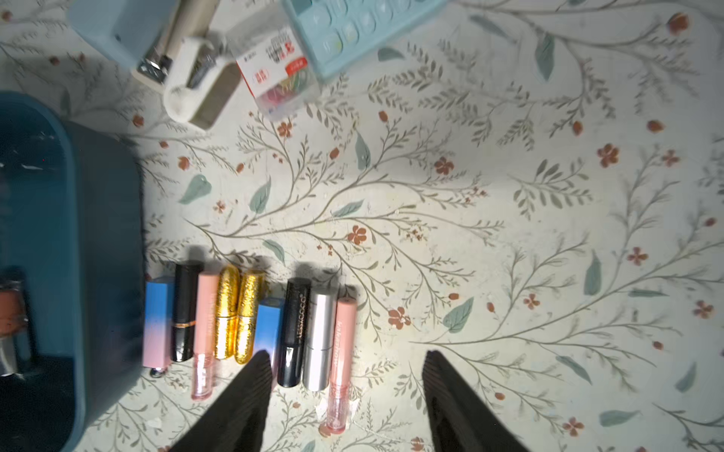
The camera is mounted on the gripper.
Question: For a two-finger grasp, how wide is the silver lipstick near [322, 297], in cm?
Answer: 2.2 centimetres wide.

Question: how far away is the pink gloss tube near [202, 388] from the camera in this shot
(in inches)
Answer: It's roughly 8.7 inches from the lens.

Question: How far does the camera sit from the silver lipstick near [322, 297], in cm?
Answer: Estimated at 20.4 centimetres.

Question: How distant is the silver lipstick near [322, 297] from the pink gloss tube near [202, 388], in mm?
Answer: ~134 millimetres

